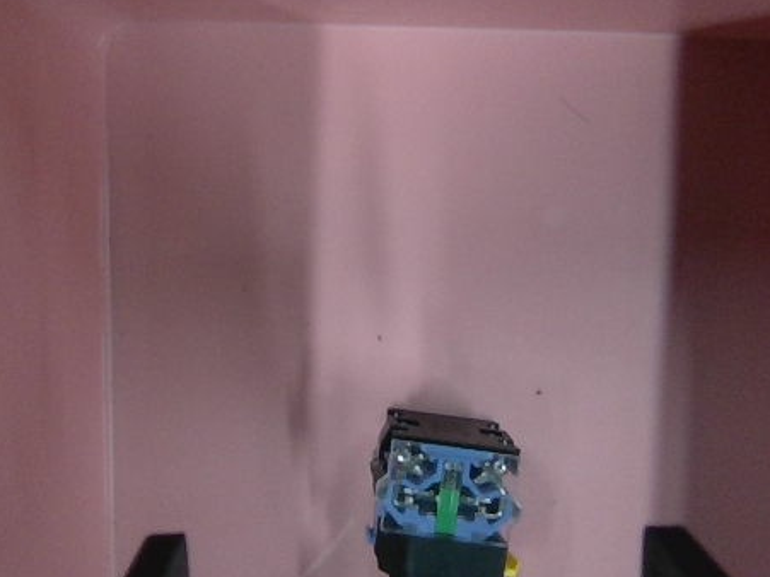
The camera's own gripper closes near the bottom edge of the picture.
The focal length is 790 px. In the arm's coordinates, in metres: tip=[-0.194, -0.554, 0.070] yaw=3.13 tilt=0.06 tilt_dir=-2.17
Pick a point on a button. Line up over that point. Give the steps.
Button: at (446, 530)
Where the gripper would land: (396, 492)
Offset right in the image ≈ 0.013 m
Offset up in the image ≈ -0.010 m
Image right, in the arm's axes = (cos(yaw), sin(yaw)) = (cos(3.13), sin(3.13)) = (-1.000, 0.012)
Image up, in the arm's axes = (-sin(yaw), cos(yaw)) = (-0.012, -1.000)
Move = offset right × image right + offset up × image up = 0.013 × (-1.000, 0.012) + (-0.010) × (-0.012, -1.000) = (-0.013, 0.010) m
New position = tip + move = (-0.194, -0.554) + (-0.013, 0.010) = (-0.207, -0.544) m
Distance to move = √((-0.013)² + 0.010²) = 0.016 m
Already lined up (within 0.02 m)? 0.016 < 0.02, so yes
